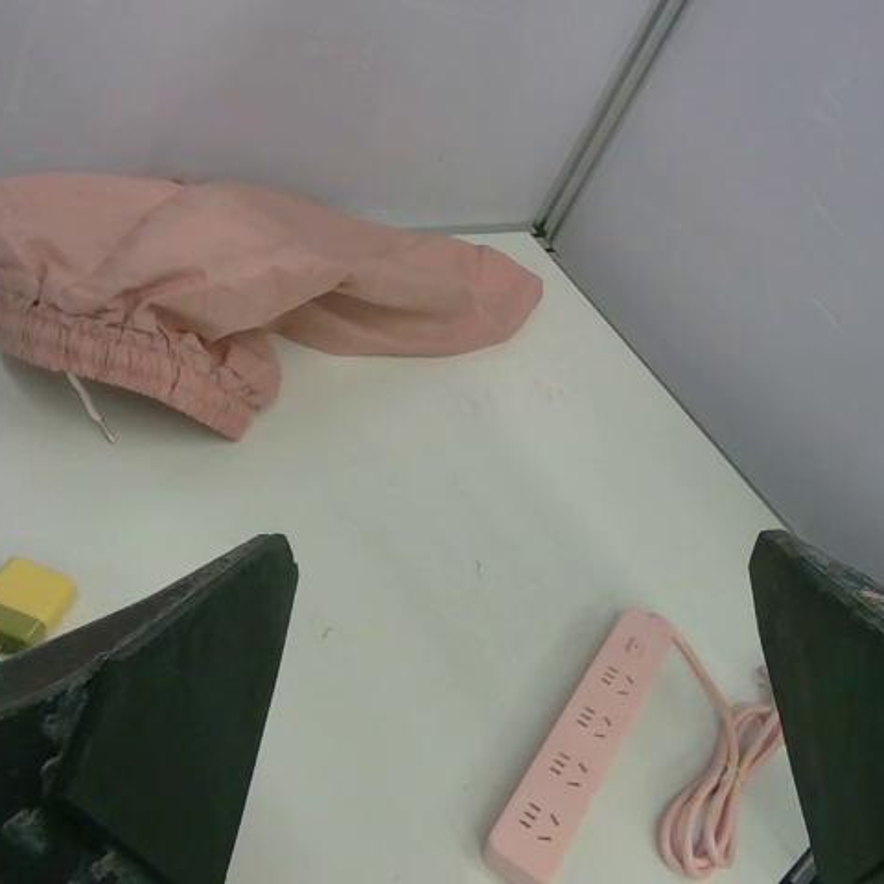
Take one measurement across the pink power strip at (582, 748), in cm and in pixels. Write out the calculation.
Physical span ≈ 4.4 cm
Opposite edges: (552, 733), (611, 763)
Span in the image = √((611 - 552)² + (763 - 733)²) = 66 px
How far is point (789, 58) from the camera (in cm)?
81.0
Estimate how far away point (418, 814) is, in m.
0.48
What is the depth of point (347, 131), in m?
0.76
